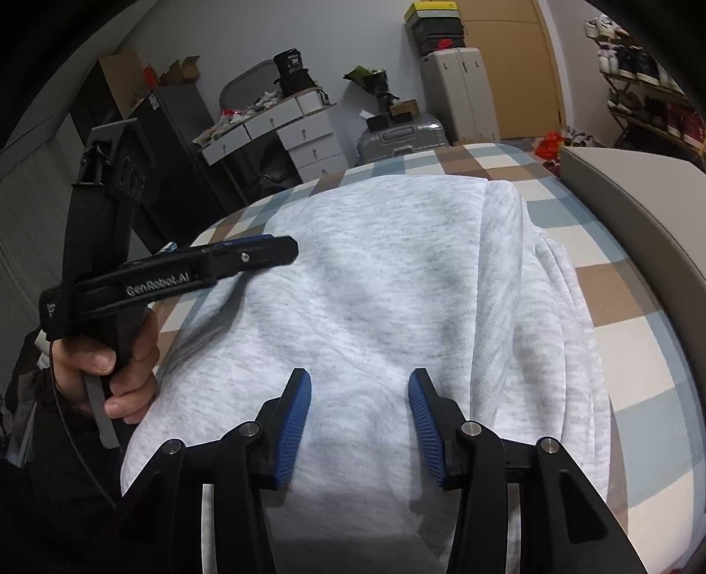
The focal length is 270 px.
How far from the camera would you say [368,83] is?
50.68 inches

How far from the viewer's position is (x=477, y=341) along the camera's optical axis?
3.96 inches

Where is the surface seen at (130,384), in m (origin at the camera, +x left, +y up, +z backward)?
(0.141, -0.049, -0.119)

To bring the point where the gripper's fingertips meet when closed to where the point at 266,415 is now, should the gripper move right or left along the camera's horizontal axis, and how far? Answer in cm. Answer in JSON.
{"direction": "left", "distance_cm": 3.3}

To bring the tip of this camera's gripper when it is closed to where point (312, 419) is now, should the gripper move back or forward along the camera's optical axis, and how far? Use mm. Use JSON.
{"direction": "back", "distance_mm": 31}

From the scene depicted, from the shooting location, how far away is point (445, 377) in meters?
0.102

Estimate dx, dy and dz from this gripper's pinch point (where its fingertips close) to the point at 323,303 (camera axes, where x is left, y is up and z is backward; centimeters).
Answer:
(2.0, 3.7, -1.3)

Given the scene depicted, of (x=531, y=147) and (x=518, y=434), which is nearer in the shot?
(x=518, y=434)

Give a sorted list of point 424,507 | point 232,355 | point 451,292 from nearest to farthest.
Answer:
point 424,507
point 451,292
point 232,355

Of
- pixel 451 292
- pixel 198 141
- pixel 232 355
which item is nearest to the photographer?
pixel 451 292

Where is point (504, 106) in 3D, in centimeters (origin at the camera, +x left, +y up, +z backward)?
(-104.1, 142.0, -134.0)

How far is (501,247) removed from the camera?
0.111 m

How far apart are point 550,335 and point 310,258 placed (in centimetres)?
13.4

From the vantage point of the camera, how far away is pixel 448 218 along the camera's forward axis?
132 mm

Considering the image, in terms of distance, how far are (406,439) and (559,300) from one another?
0.106 m

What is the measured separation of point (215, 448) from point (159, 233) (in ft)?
8.579

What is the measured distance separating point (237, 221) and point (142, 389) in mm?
453

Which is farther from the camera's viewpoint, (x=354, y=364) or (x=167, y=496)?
(x=354, y=364)

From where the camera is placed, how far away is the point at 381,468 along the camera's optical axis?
85 mm

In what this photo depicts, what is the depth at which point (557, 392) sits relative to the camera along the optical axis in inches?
3.21

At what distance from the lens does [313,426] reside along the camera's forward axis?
96mm

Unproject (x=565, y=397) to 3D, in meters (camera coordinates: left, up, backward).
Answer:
(-0.081, -0.036, -0.079)

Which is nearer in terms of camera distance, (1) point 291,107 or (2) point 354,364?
(2) point 354,364

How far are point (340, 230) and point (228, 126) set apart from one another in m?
1.837

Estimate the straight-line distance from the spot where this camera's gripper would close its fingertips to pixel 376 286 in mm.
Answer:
46

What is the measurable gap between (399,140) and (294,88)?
761 mm

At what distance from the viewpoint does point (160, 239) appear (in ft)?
6.338
